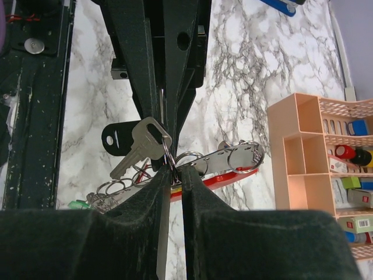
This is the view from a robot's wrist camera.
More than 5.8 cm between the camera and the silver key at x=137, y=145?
Yes.
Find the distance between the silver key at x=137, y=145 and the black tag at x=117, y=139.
1.5 cm.
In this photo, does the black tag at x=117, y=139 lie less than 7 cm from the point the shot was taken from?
No.
